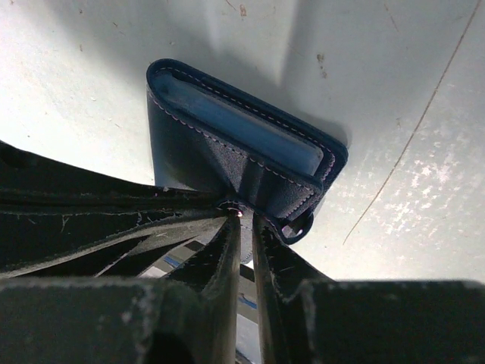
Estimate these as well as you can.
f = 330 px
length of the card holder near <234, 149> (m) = 0.073
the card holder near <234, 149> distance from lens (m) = 0.116
